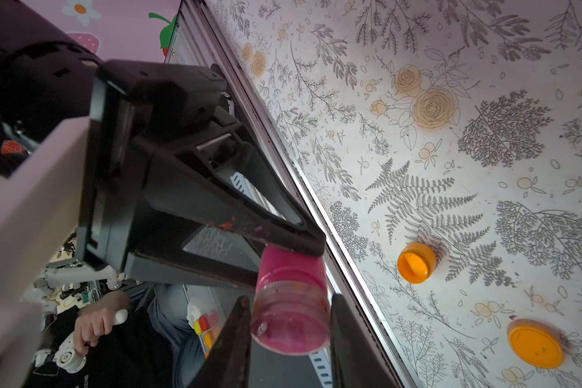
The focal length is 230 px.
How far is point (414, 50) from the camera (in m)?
0.245
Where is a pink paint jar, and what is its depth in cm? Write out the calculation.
Position in the image: (289, 324)
Endpoints: (255, 296), (329, 308)
Size in pixels = √((329 − 255)² + (308 − 296)²) = 75 px
Actual size ≈ 2.8 cm
Distance from the camera = focal length × actual size ÷ size in pixels = 230 × 2.8 ÷ 75 = 8.6 cm
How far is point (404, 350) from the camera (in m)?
0.286
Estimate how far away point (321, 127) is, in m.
0.334
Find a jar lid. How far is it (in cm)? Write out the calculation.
Position in the image: (534, 340)
Endpoints: (525, 361), (545, 325)
Size in pixels = √((545 − 525)² + (361 − 325)²) = 41 px
Actual size ≈ 3.4 cm
Distance from the camera = focal length × actual size ÷ size in pixels = 230 × 3.4 ÷ 41 = 19.1 cm
